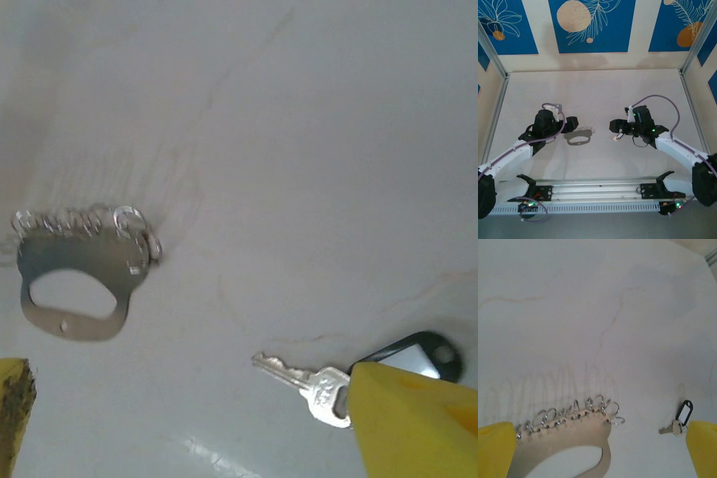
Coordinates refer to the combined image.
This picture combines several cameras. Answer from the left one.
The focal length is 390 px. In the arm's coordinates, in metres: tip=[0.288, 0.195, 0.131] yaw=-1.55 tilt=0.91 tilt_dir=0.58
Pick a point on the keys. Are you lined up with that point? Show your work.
Keys: pixel (317, 386)
Going straight down, the gripper lands at: (324, 363)
Gap right in the image ≈ -0.004 m
Gap up in the image ≈ -0.011 m
Image right, in the arm's axes = (cos(yaw), sin(yaw)) = (cos(-1.55), sin(-1.55)) = (0.021, -1.000)
Image up, in the arm's axes = (-sin(yaw), cos(yaw)) = (1.000, 0.021)
Move = gap right * image right + gap up * image up = -0.004 * (0.021, -1.000) + (-0.011) * (1.000, 0.021) = (-0.011, 0.004) m
Goal = tip + move = (0.288, 0.195) + (-0.011, 0.004) = (0.277, 0.199) m
Distance to move = sqrt((-0.011)^2 + 0.004^2) = 0.012 m
Lined up (within 0.02 m)? 0.012 < 0.02, so yes
